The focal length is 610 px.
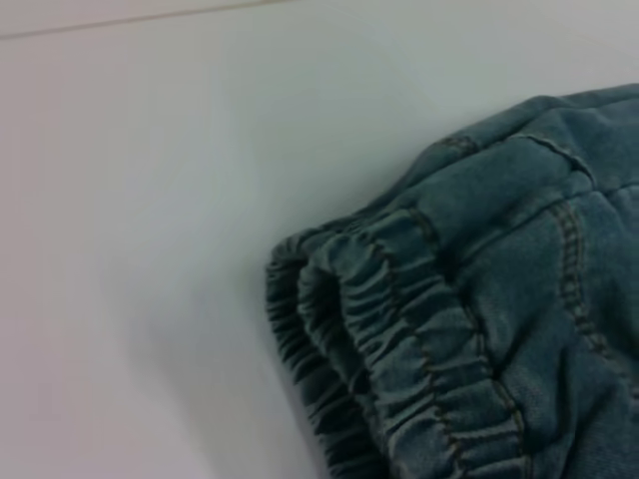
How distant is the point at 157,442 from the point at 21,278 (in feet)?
0.261

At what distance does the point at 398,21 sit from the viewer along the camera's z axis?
35.0 centimetres

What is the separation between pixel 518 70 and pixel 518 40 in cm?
2.8

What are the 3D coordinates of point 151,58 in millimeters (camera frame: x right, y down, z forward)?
(-78, -89, 297)

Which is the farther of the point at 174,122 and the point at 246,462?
the point at 174,122

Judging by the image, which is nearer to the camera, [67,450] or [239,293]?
[67,450]

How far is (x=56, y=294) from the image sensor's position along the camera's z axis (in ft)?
0.735

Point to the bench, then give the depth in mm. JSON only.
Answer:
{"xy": [130, 200], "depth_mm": 252}

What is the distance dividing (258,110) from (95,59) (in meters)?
0.080

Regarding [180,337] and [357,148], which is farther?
[357,148]

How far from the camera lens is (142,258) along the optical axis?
23.9cm

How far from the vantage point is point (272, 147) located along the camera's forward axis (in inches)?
11.04

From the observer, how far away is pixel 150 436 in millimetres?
208

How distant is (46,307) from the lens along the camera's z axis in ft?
0.725

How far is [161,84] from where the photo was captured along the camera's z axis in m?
0.289

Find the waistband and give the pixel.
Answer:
[399, 338]

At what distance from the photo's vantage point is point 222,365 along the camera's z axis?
8.79 inches

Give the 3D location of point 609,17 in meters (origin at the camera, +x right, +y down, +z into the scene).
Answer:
(0.191, -0.145, 0.395)

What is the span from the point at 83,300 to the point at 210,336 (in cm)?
4.8
